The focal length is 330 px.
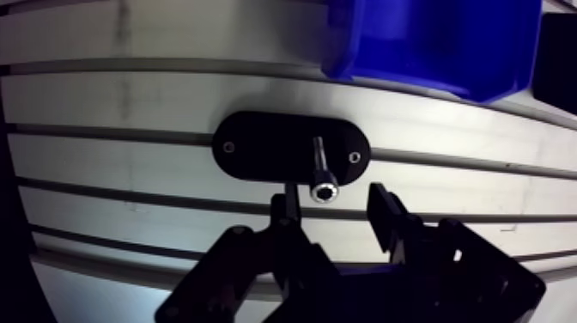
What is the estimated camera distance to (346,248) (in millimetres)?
254

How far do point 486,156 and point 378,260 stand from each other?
0.409 ft

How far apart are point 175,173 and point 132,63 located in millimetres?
84

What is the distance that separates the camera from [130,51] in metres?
0.194

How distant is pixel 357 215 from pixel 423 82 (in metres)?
0.116

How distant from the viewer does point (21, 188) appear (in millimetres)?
234

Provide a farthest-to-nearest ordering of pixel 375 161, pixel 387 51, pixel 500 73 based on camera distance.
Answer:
1. pixel 375 161
2. pixel 387 51
3. pixel 500 73

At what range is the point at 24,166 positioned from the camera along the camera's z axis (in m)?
0.226

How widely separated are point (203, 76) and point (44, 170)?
0.533 feet

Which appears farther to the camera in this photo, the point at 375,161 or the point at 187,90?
the point at 375,161

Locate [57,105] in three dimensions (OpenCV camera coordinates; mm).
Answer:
(-165, -45, 207)

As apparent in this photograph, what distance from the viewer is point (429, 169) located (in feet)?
0.750

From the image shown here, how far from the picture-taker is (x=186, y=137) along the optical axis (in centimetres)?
22.4

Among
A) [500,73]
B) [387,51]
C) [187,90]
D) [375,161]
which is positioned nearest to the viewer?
[500,73]

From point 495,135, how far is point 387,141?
3.78 inches

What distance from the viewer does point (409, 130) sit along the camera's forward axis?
0.712 ft

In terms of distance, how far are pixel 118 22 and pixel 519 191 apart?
34.9cm

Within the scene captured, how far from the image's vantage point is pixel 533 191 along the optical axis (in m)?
0.238

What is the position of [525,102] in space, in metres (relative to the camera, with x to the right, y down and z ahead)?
(0.202, -0.050, 0.207)

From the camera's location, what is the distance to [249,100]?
0.687 feet

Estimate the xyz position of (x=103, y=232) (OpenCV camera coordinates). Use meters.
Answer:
(-0.147, 0.057, 0.249)

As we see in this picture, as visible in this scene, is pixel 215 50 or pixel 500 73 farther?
pixel 215 50

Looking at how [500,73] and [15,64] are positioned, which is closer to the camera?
[500,73]
